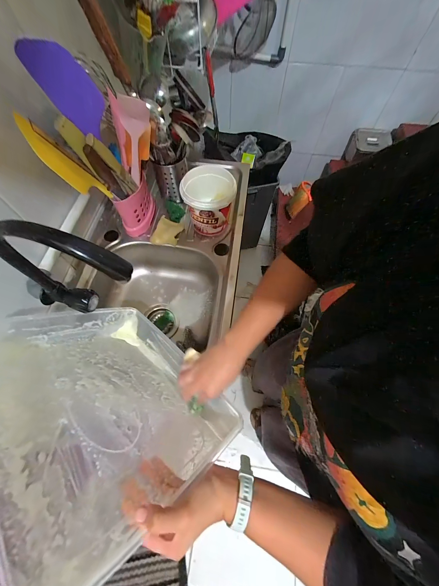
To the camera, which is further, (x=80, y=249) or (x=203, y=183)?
(x=203, y=183)

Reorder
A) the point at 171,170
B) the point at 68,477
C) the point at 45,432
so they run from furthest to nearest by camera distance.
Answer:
the point at 171,170, the point at 45,432, the point at 68,477

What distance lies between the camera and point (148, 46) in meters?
0.58

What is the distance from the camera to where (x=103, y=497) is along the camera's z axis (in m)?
0.27

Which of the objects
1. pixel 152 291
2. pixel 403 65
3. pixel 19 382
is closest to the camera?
pixel 19 382

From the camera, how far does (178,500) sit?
0.25 meters

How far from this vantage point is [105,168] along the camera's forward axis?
0.44 metres

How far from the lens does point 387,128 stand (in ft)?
3.85

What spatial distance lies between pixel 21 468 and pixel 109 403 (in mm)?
116

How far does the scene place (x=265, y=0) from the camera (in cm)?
96.5

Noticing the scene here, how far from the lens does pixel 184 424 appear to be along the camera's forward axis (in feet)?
1.28

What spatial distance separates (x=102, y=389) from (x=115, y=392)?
22 millimetres

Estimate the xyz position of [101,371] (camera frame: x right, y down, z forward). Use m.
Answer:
(-0.212, 0.140, 0.419)

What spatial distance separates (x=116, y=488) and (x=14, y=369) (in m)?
0.24

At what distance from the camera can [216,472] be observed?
0.29m

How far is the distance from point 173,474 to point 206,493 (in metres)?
0.07

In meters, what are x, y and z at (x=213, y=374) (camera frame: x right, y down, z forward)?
(-0.010, 0.134, 0.384)

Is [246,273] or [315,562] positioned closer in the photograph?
[315,562]

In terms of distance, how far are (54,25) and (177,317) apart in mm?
615

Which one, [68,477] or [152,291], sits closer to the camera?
[68,477]

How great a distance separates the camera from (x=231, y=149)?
1.21 metres

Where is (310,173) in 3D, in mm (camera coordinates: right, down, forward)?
(584, -770, 1503)

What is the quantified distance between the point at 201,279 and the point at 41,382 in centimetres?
42.7
